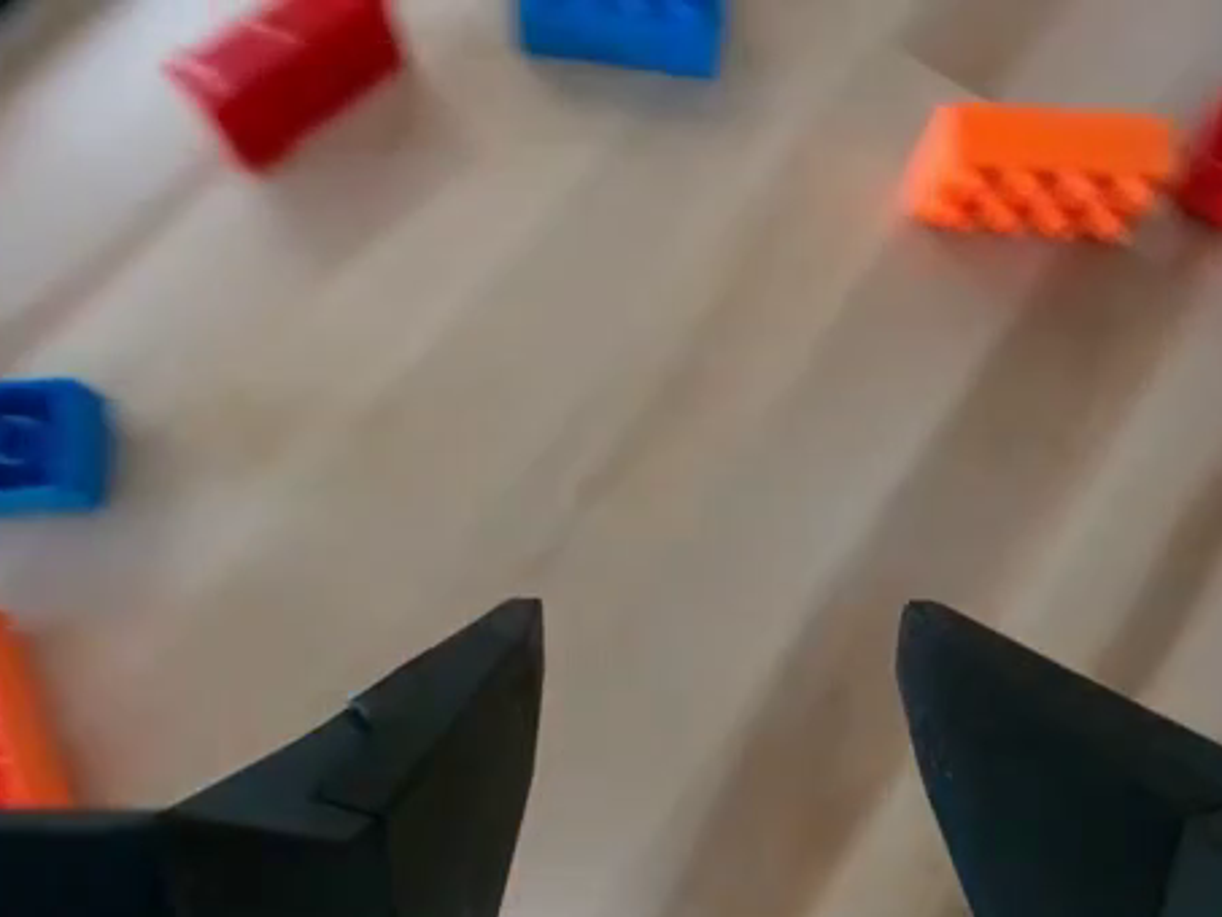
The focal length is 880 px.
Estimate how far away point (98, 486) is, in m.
0.233
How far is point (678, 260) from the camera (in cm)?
25.9
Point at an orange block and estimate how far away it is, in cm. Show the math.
Location: (1056, 173)
Endpoints: (911, 163), (1167, 180)
Apparent size = √((1167 - 911)² + (180 - 163)²) = 257 px
Real size ≈ 7.1 cm
Distance = focal length · real size / apparent size = 880 · 7.1 / 257 = 24.3 cm
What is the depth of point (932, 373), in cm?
24.9
